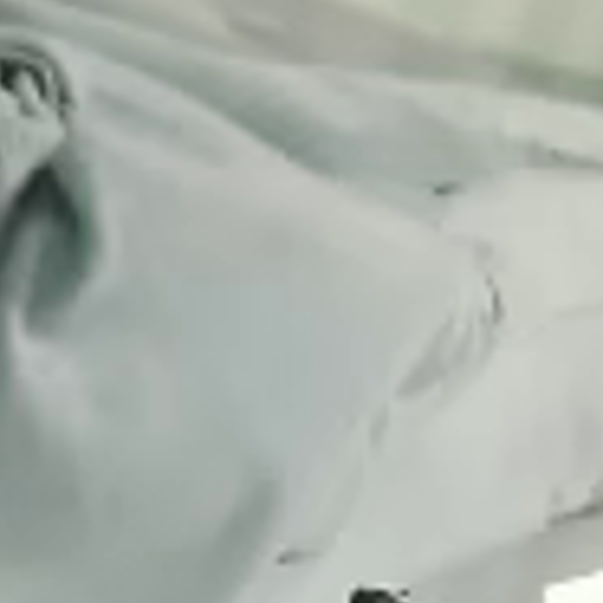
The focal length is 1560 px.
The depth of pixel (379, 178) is 17 inches.
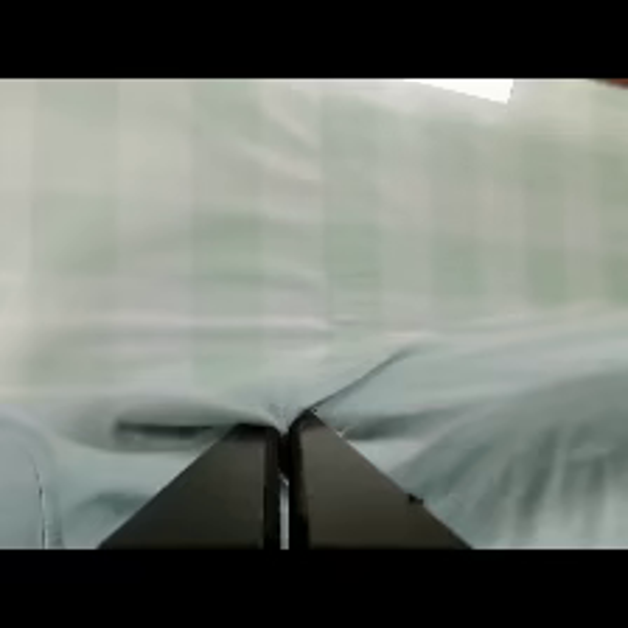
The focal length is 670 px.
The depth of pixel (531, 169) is 19 inches.
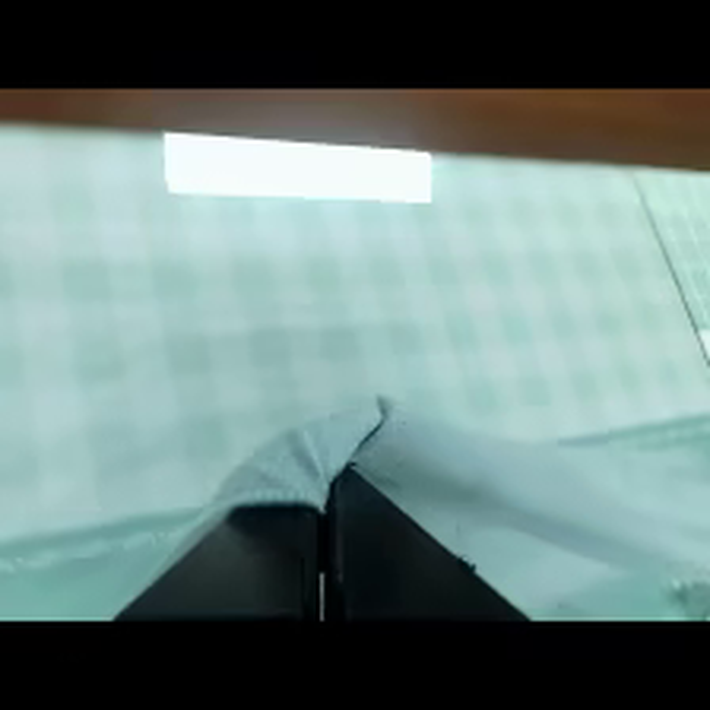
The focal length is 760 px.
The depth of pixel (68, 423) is 24 inches.
